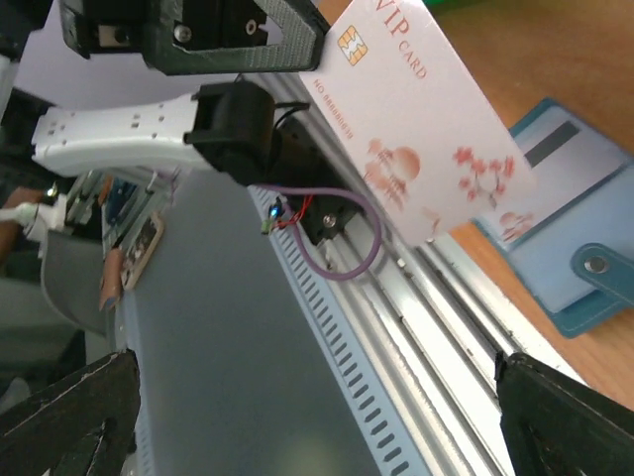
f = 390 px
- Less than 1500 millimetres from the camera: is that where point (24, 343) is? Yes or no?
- no
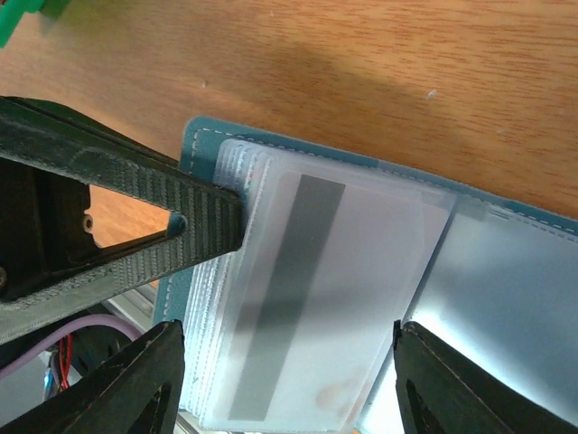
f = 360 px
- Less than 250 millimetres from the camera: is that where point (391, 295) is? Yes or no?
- yes
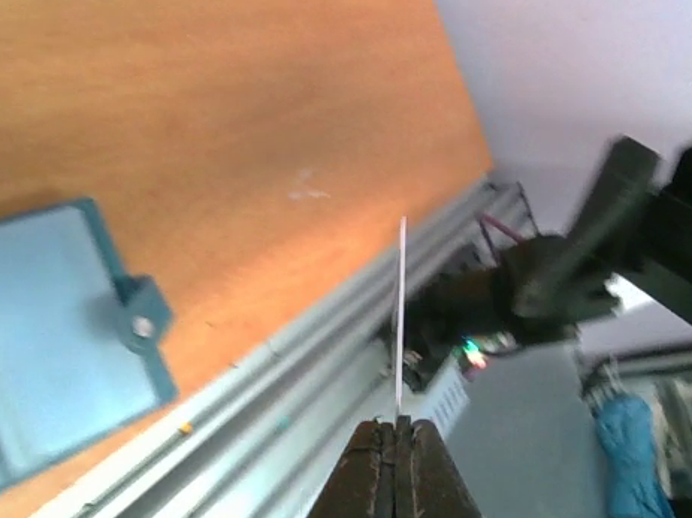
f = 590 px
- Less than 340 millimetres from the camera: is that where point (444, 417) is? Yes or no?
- no
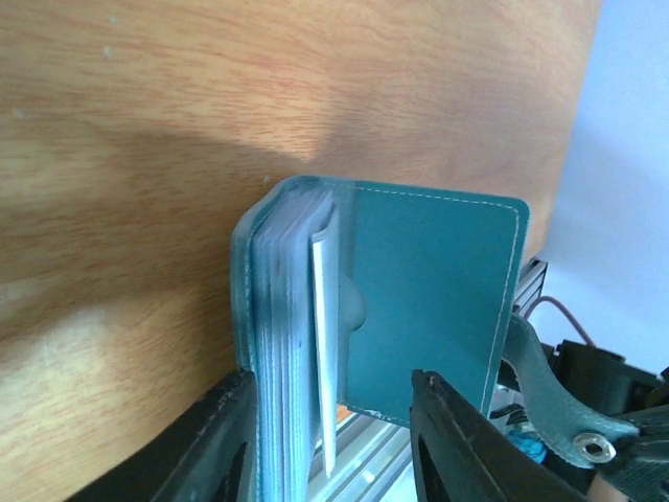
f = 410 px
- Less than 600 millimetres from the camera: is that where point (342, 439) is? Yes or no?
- yes
